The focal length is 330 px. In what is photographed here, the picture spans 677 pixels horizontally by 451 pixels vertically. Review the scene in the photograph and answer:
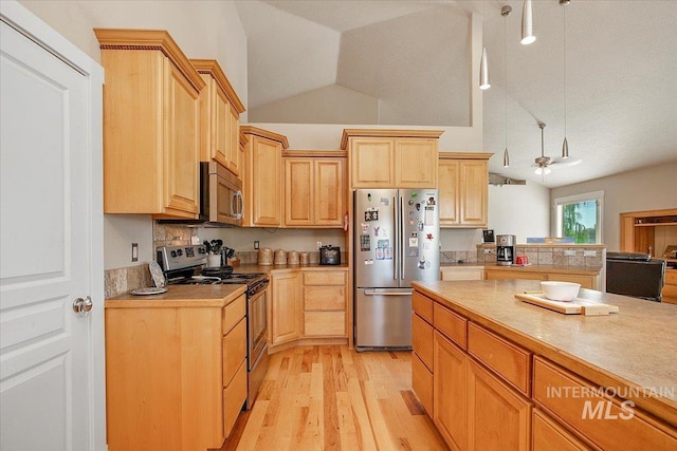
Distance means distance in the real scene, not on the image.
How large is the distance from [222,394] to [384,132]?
2891mm

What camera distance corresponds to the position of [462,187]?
419cm

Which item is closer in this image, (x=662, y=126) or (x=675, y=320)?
(x=675, y=320)

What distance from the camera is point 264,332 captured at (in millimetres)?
2818

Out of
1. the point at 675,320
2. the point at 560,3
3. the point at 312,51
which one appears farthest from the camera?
the point at 312,51

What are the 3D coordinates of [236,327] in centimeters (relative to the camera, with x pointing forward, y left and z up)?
(201, 63, -63)

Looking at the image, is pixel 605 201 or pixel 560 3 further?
pixel 605 201

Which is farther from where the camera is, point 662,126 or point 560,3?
point 662,126

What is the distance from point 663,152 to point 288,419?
314 inches

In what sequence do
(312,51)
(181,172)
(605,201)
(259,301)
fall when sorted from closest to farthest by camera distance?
(181,172), (259,301), (312,51), (605,201)

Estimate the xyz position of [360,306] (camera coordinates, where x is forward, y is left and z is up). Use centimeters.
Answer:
(352, -23, -88)

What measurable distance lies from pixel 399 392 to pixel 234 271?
1.83 m

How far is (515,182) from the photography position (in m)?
9.52

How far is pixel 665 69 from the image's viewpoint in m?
4.04

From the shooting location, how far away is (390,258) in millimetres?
3502

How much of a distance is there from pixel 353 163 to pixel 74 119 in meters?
2.52

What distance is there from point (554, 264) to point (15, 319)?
484cm

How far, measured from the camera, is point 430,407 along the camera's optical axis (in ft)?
6.51

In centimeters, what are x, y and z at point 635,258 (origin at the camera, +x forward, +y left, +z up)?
(440, -399, -44)

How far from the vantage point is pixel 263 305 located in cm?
280

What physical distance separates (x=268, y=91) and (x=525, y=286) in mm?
5668

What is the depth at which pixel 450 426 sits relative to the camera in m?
1.70

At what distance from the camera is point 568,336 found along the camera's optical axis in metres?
1.07
